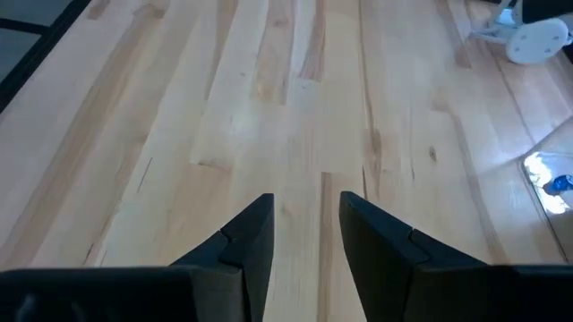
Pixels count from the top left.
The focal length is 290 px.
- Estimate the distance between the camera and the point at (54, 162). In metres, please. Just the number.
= 0.263
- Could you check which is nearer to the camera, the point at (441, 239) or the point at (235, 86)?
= point at (441, 239)
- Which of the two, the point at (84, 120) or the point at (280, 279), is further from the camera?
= point at (84, 120)
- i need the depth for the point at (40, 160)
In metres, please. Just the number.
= 0.262
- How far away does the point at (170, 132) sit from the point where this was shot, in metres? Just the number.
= 0.296
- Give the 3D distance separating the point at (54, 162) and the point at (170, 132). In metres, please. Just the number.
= 0.104
